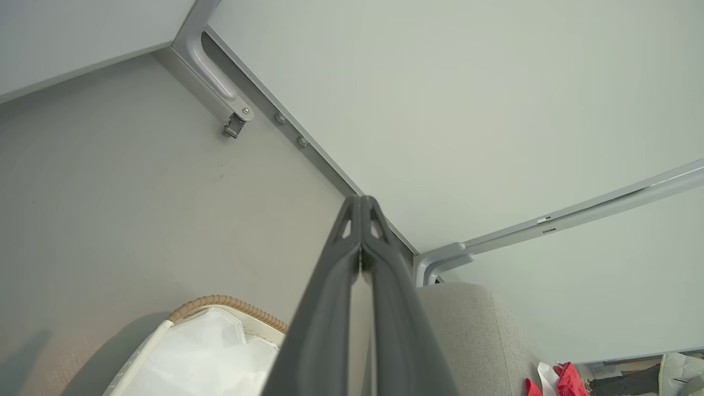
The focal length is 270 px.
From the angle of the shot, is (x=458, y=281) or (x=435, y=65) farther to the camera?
(x=458, y=281)

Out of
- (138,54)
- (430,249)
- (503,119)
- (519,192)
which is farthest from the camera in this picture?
(430,249)

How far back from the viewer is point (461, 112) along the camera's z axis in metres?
0.658

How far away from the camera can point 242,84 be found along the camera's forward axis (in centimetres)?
77.7

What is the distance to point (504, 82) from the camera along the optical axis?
0.591 meters

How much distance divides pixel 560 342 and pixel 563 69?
122.4 centimetres

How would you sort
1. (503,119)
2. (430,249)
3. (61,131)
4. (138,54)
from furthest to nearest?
(430,249), (503,119), (138,54), (61,131)

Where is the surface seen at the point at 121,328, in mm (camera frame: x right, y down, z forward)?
(-339, 177, 375)

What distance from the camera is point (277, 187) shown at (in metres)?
0.730

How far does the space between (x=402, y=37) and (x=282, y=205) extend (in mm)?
494

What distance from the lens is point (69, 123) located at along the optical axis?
427mm

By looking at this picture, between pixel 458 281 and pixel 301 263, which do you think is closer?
pixel 301 263

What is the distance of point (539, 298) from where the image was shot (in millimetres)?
1028

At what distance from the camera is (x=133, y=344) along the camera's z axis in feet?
1.236

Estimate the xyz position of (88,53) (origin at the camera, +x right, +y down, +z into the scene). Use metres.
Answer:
(-0.405, -0.237, 0.382)

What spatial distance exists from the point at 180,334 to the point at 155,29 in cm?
54.0

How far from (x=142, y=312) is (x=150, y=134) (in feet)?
1.139

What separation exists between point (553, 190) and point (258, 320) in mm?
808

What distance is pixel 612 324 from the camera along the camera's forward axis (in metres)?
1.031

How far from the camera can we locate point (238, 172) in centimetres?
65.4

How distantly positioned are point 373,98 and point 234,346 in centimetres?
61.6

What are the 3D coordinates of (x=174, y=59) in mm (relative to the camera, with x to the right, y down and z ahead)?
(-440, -368, 643)

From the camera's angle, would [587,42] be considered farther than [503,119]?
No
